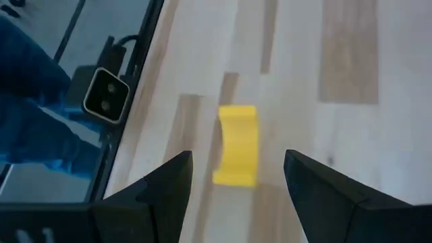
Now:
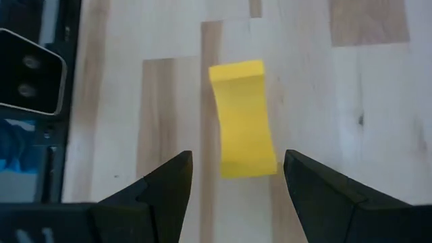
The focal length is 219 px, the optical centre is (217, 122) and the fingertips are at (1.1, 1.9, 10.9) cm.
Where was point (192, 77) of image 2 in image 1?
[210, 110]
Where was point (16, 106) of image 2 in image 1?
[97, 113]
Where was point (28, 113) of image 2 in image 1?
[101, 120]
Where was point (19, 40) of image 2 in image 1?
[108, 74]
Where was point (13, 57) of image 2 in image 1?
[102, 84]
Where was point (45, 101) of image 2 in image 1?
[113, 113]
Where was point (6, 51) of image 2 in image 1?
[100, 81]
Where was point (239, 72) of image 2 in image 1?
[239, 112]
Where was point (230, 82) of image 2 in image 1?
[233, 118]
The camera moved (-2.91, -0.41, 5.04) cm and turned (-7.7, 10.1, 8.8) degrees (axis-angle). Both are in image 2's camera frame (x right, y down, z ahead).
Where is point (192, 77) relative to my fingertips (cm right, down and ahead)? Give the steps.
Match in image 1: (210, 110)
Lens distortion: small
Corrected for the turn = (210, 110) rotated by (7.7, -10.1, -8.8) degrees = (166, 84)
Disparity in x = 166 - 192 = -26 px
Pixels from centre = 166 - 217 = -51 px
Depth = (focal length · move right - pixels from centre · move ahead) / disparity = (219 · (-2.91) - (-51) · 5.04) / (-26) = (-637.29 - (-257.04)) / (-26) = -380.25 / (-26) = 14.6 cm
Right of the camera = (x - centre x) · depth / focal length = (192 - 217) · 14.6 / 219 = -1.7 cm
Down from the camera = (y - centre y) · depth / focal length = (77 - 122) · 14.6 / 219 = -3.0 cm
Offset = (right, down, depth) - fingertips = (-1.7, -3.0, 14.6) - (1.1, 1.9, 10.9) = (-2.8, -4.9, 3.7) cm
Between the fingers? no
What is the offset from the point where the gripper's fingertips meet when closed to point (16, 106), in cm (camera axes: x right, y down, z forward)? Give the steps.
Match in image 1: (97, 113)
Lens distortion: small
Corrected for the turn = (97, 113) rotated by (7.7, -10.1, -8.8) degrees = (37, 105)
Disparity in x = 37 - 16 = 21 px
Pixels from centre = 37 - 217 = -180 px
Depth = (focal length · move right - pixels from centre · move ahead) / disparity = (219 · (-2.91) - (-180) · 5.04) / 21 = (-637.29 - (-907.2)) / 21 = 269.91 / 21 = 12.9 cm
Right of the camera ≈ -12.0 cm
Down from the camera ≈ -1.0 cm
Offset = (right, down, depth) - fingertips = (-12.0, -1.0, 12.9) - (1.1, 1.9, 10.9) = (-13.1, -2.9, 2.0) cm
Between the fingers? no
